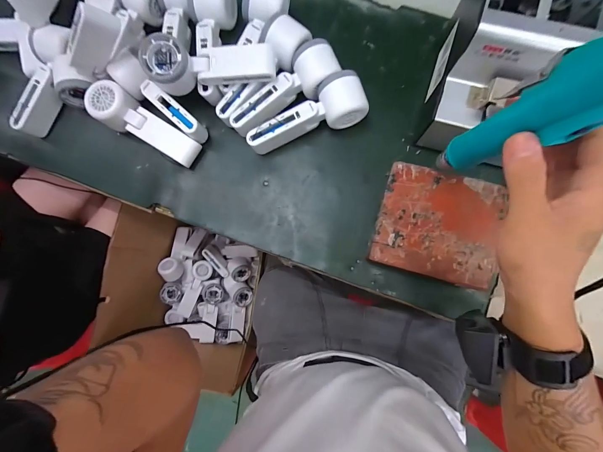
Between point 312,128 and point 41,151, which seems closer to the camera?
point 312,128

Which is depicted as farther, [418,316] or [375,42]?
[418,316]

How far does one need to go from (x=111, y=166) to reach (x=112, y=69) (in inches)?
5.48

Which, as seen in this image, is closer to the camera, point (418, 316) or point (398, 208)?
point (398, 208)

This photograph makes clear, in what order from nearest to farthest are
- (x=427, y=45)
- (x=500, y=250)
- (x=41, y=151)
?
(x=500, y=250) → (x=427, y=45) → (x=41, y=151)

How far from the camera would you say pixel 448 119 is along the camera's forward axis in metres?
0.322

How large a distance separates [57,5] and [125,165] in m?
0.252

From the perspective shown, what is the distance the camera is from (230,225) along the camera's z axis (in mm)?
426

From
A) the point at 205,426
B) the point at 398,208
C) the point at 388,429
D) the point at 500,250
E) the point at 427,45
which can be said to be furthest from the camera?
the point at 205,426

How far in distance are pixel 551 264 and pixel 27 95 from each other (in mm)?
650

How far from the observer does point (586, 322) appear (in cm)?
36.1

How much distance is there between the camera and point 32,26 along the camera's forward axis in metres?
0.397

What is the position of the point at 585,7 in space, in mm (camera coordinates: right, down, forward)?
(297, -228, 298)

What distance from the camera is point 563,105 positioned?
0.174 m

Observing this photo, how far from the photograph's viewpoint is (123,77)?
1.305 feet

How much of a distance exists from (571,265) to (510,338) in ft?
0.294

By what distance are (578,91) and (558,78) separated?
19 millimetres

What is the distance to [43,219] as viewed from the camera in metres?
0.617

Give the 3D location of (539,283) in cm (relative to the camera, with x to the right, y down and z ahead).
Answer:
(17.8, 4.3, 21.3)

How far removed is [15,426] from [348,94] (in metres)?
0.401

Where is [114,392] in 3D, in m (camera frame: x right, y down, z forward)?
(-0.102, 0.091, 0.156)

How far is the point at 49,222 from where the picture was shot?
0.637 meters

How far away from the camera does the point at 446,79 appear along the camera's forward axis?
1.072 feet
